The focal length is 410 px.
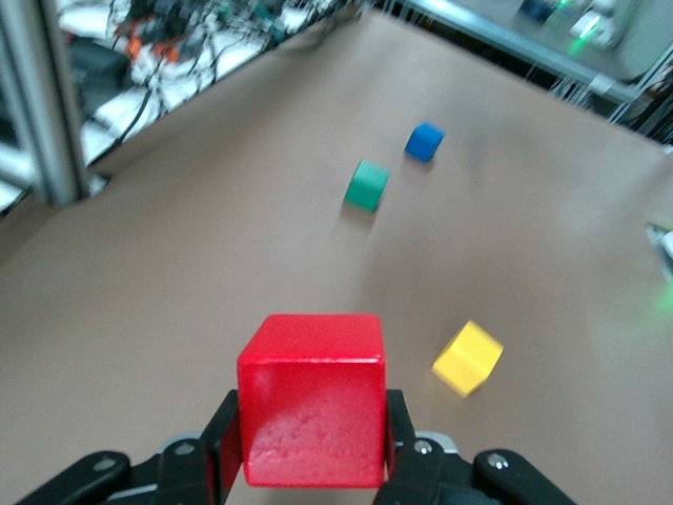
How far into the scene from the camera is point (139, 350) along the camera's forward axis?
0.383m

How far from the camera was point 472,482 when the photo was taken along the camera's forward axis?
0.106 m

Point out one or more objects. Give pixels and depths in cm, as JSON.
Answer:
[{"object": "red block", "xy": [311, 400], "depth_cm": 13.7}]

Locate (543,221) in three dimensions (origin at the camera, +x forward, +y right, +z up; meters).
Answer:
(0.756, 0.379, 0.066)

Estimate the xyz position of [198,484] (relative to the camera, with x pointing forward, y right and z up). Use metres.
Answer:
(0.093, -0.033, -0.053)

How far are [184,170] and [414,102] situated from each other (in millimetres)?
583

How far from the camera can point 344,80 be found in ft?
2.913

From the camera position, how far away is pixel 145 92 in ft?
2.044

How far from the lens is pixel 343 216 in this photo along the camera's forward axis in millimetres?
591

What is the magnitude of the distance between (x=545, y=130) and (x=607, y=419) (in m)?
0.803

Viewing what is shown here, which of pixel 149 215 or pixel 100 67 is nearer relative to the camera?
pixel 149 215

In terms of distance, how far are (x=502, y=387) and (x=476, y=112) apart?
74.9 centimetres

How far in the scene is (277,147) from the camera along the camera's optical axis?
0.651 m

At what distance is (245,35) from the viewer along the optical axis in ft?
2.847

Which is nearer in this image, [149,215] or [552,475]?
[552,475]

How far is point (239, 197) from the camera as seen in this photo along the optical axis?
1.808ft

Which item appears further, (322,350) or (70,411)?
(70,411)

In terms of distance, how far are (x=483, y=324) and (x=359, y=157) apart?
348mm
